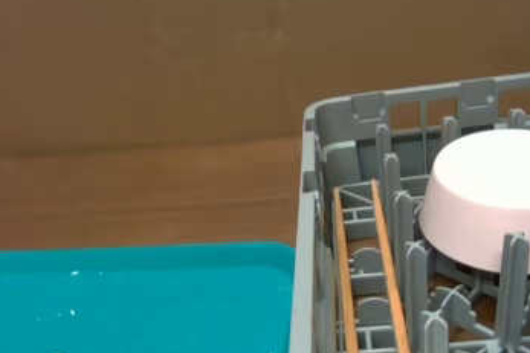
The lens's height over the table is 10.0 in.
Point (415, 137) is 2.4 in above the table.
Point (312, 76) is 2.8 in above the table.
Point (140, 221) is 0.0 in above the table.
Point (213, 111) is 1.6 in above the table.
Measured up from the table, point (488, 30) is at 4.1 in.
